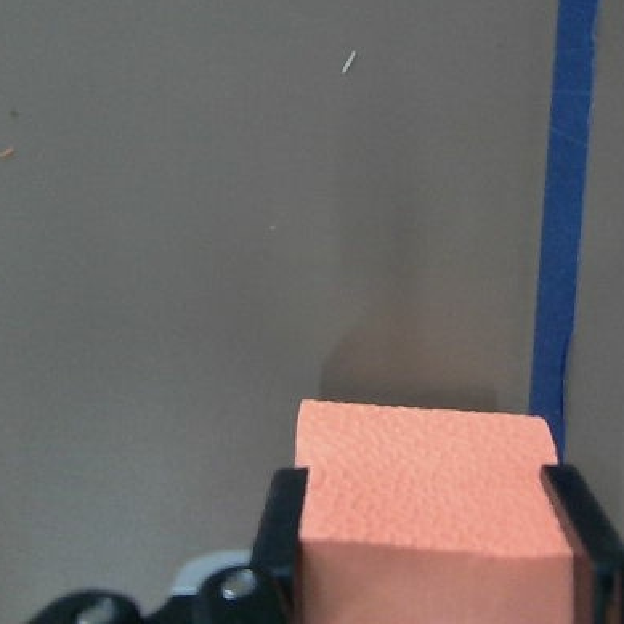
What's the z-distance of the orange block from the camera, in cm?

13.1

